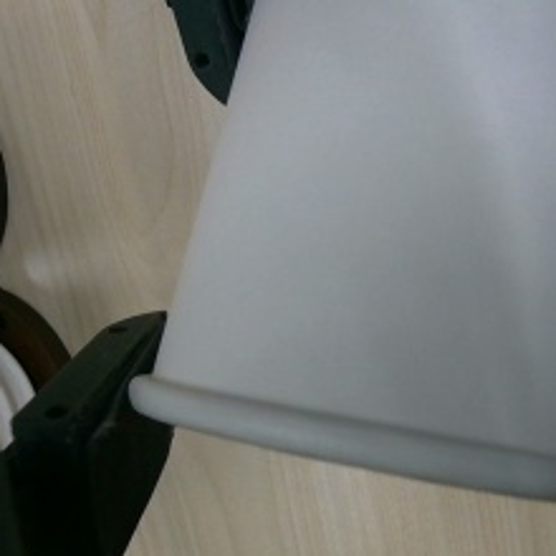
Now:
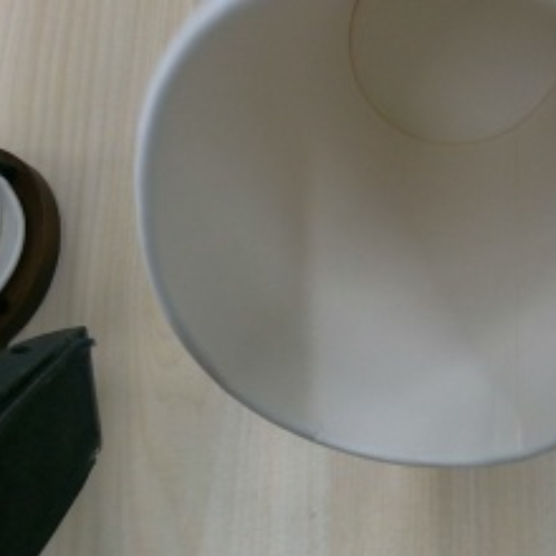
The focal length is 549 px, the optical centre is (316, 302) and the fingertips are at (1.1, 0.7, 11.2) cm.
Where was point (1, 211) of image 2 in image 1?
out of view
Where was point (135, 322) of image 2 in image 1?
[109, 222]
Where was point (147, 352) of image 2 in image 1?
[131, 253]
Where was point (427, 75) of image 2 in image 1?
out of view
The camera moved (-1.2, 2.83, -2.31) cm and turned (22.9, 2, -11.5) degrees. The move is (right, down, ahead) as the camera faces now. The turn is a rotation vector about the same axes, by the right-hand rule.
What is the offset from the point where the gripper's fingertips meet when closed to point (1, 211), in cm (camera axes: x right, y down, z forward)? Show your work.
Match in image 1: out of view, so can't triangulate
Estimated depth ≈ 22.5 cm
Right of the camera = (x - centre x) · depth / focal length = (1 - 316) · 22.5 / 549 = -12.9 cm
Down from the camera = (y - centre y) · depth / focal length = (211 - 302) · 22.5 / 549 = -3.7 cm
Offset = (right, down, depth) - fingertips = (-12.9, -3.7, 22.5) - (1.1, 0.7, 11.2) = (-14.0, -4.4, 11.3) cm
Between the fingers? no
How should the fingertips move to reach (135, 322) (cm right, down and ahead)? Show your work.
Match in image 1: (109, 222)
Lens distortion: small
Without the rotation = (109, 222) rotated by (-22.9, -2, 11.5) degrees = (83, 401)
Disparity in y = 401 - 322 = 79 px
Pixels from centre = 401 - 302 = 99 px
Depth = (focal length · move down - pixels from centre · move ahead) / disparity = (549 · 2.83 - 99 · (-2.31)) / 79 = (1553.67 - (-228.69)) / 79 = 1782.36 / 79 = 22.6 cm
Right of the camera = (x - centre x) · depth / focal length = (135 - 316) · 22.6 / 549 = -7.5 cm
Down from the camera = (y - centre y) · depth / focal length = (322 - 302) · 22.6 / 549 = 0.8 cm
Offset = (right, down, depth) - fingertips = (-7.5, 0.8, 22.6) - (1.1, 0.7, 11.2) = (-8.6, 0.1, 11.4) cm
Between the fingers? no
